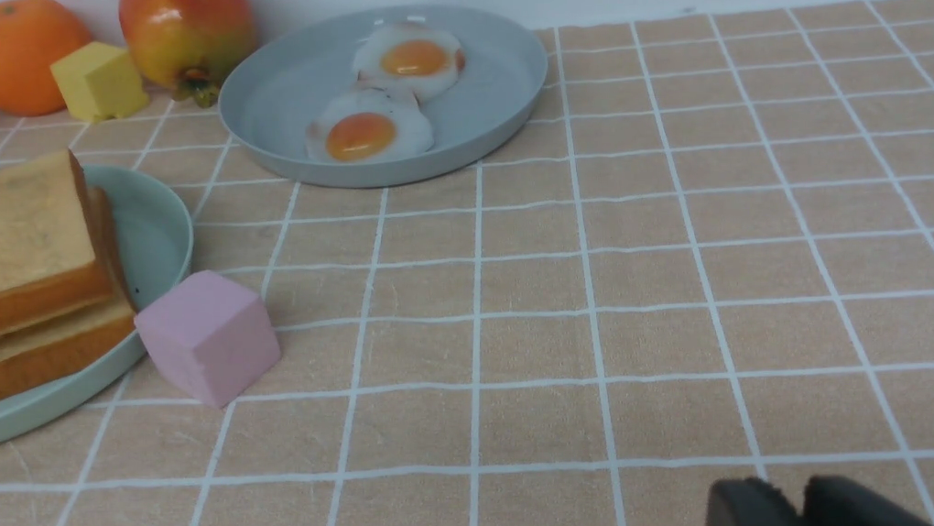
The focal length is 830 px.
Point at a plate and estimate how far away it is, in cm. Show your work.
Location: (292, 75)
Opposite edges: (225, 123), (547, 69)
Span in the image = √((547 - 225)² + (123 - 69)²) = 326 px
Physical span ≈ 18.3 cm
Depth = focal length × physical span / span in the image = 830 × 18.3 / 326 = 46.6 cm
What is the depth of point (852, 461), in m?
0.275
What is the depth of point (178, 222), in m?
0.399
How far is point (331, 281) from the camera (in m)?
0.376
